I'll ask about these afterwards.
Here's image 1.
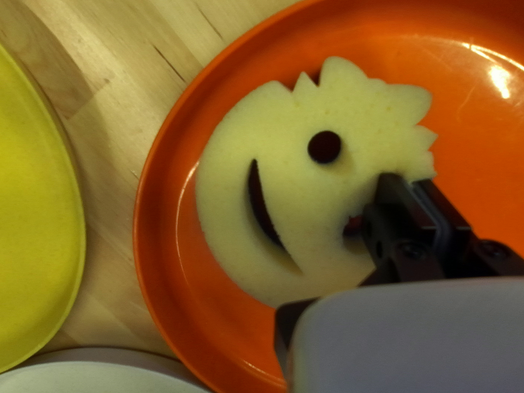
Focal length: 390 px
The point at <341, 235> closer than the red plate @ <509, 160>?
yes

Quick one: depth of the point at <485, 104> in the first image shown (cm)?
18.5 centimeters

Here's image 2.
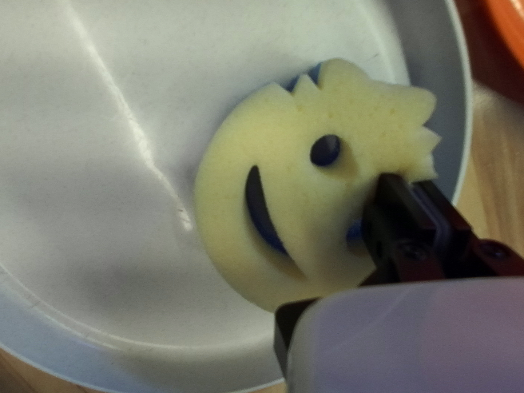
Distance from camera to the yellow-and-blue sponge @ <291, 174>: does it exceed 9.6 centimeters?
yes

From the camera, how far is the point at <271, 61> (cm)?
17.2 centimeters

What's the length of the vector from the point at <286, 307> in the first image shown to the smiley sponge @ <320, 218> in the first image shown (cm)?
6.4 centimeters

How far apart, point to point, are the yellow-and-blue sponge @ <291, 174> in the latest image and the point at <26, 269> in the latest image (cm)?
14.9 centimeters

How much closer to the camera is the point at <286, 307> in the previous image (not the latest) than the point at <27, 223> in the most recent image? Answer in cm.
8.4 centimeters

